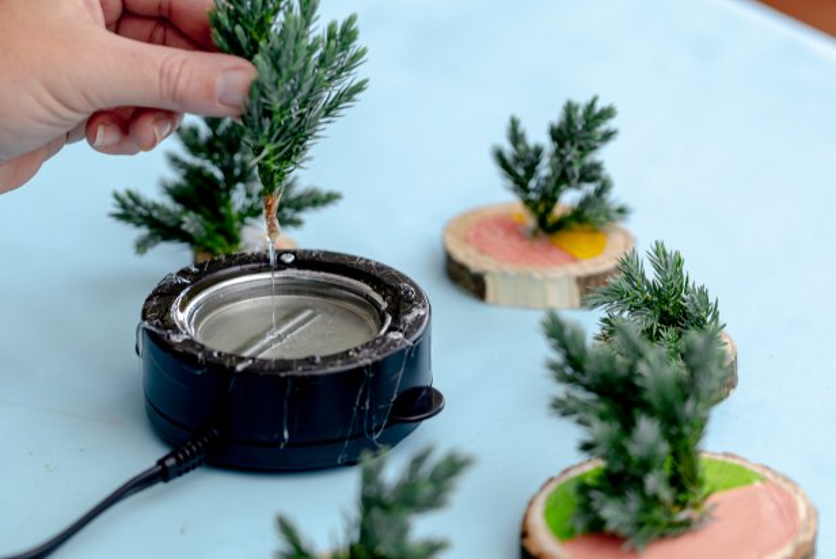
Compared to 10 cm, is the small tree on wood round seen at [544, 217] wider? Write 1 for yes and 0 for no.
0
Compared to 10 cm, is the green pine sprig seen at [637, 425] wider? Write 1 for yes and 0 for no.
0
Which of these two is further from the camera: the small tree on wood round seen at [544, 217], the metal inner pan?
The small tree on wood round.
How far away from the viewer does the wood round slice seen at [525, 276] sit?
78.9 cm.
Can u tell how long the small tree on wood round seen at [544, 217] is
9.5 cm.
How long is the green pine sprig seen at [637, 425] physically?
6.9 cm.
